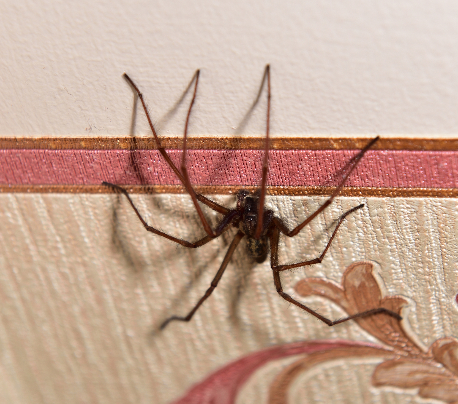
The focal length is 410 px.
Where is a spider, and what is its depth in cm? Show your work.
Pixel: (246, 217)
Endpoints: (125, 76), (399, 318)
Size in pixels = √((399 - 125)² + (318 - 76)²) = 366 px
True size ≈ 6.8 cm
Distance from the camera = focal length × true size / size in pixels = 410 × 6.8 / 366 = 7.6 cm
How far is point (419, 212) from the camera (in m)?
0.068
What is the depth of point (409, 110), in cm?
6.2
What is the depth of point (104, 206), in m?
0.079
